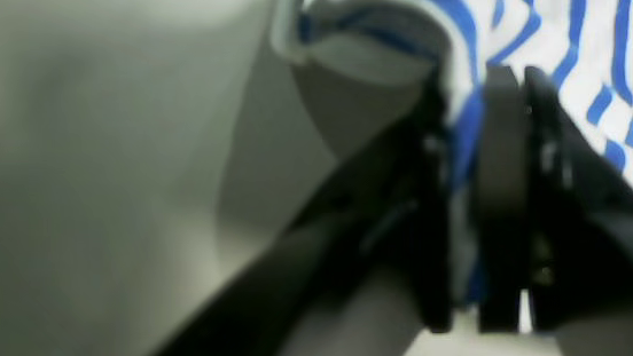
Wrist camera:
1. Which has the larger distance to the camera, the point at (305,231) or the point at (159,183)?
the point at (159,183)
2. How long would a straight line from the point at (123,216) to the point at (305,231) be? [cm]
12.3 cm
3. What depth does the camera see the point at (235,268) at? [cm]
18.9 cm
